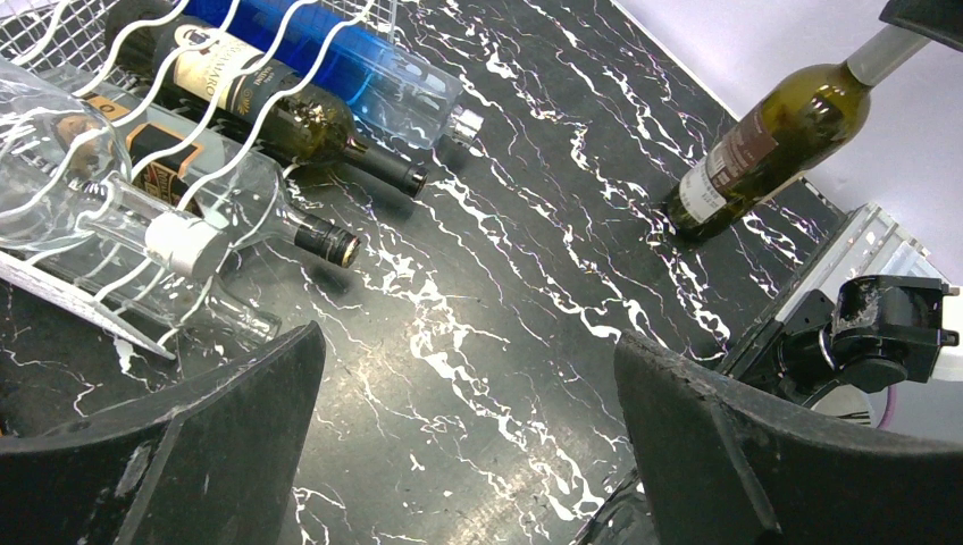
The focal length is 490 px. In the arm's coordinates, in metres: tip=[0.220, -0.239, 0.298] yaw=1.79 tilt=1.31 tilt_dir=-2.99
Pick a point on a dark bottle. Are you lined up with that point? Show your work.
Dark bottle: at (309, 133)
Where the gripper would land if it went straight down: (383, 439)
Offset right in the image ≈ -0.087 m
Offset up in the image ≈ 0.244 m
Image right, in the arm's axes = (cos(yaw), sin(yaw)) = (cos(1.79), sin(1.79)) = (-0.217, 0.976)
Image up, in the arm's axes = (-sin(yaw), cos(yaw)) = (-0.976, -0.217)
Move = offset right × image right + offset up × image up = -0.087 × (-0.217, 0.976) + 0.244 × (-0.976, -0.217) = (-0.219, -0.138) m
New position = tip + move = (0.220, -0.239) + (-0.219, -0.138) = (0.001, -0.377) m
Distance to move = √((-0.219)² + (-0.138)²) = 0.259 m
Lined up (within 0.02 m)? 0.259 ≥ 0.02, so no
